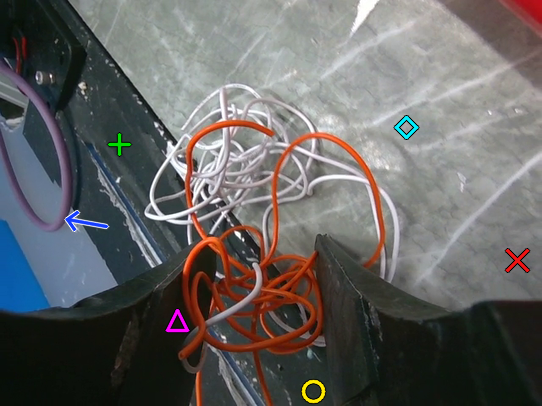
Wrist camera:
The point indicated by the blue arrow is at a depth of 27.3 cm.
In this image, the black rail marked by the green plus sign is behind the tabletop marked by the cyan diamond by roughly 9.8 cm.
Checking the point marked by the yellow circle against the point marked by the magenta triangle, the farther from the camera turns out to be the point marked by the yellow circle.
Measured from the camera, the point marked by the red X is 11.1 cm away.
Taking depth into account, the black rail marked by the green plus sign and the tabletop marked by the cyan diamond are 18.4 cm apart.
